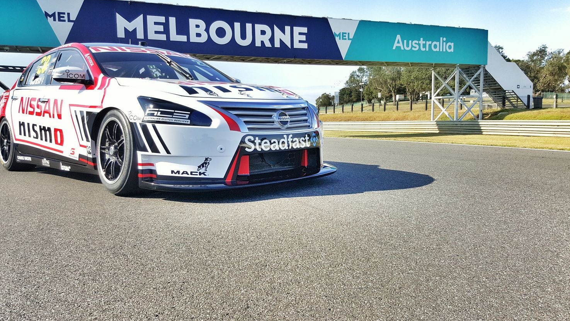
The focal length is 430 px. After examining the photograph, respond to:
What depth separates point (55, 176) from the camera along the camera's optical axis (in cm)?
617

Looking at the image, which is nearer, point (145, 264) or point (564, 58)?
point (145, 264)

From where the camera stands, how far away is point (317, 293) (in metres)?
2.18

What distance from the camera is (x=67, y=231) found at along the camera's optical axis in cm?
332

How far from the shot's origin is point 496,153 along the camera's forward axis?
9.66 m

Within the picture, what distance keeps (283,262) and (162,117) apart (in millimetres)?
2156

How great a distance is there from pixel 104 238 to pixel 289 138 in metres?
2.15

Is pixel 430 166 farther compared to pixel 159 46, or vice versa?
pixel 159 46

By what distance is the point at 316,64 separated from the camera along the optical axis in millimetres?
19779

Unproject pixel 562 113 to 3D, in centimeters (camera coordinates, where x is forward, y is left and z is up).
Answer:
(2463, -1614, 273)

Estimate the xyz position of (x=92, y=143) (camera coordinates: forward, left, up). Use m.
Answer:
(4.79, 2.14, 0.19)

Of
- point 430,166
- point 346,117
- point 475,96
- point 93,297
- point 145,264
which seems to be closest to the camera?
point 93,297

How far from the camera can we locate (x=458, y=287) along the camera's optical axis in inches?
88.1

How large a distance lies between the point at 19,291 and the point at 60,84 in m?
3.82

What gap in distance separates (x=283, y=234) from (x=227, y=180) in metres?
1.23

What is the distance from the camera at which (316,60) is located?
18967mm

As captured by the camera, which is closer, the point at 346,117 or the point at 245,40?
the point at 245,40

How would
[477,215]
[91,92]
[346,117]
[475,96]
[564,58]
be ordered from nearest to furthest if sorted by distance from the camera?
[477,215] → [91,92] → [475,96] → [346,117] → [564,58]

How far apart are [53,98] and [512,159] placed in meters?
7.99

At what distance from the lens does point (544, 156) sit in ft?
29.0

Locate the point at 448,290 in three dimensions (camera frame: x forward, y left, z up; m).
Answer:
(2.21, -0.85, -0.67)

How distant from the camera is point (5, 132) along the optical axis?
21.7 ft

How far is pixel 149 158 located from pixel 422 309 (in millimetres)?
3042
